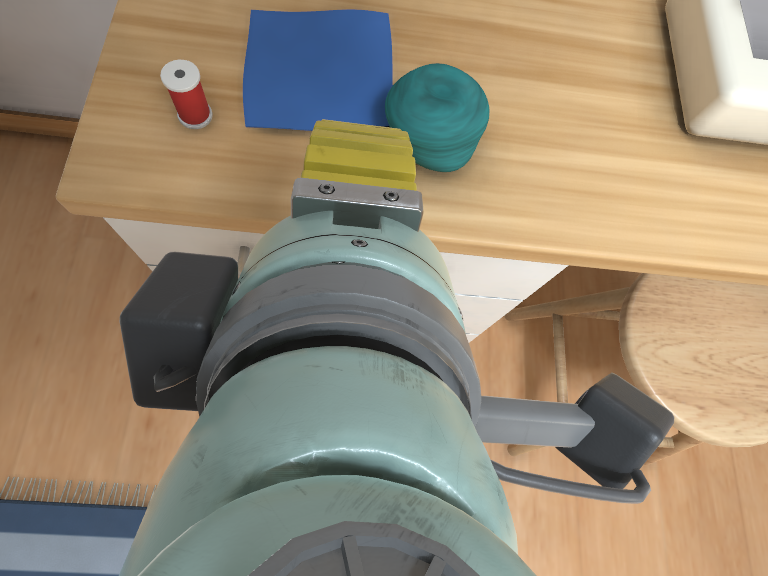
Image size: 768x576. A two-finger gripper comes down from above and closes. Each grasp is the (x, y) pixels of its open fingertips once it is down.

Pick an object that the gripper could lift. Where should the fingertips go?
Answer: [[158, 110], [221, 94]]

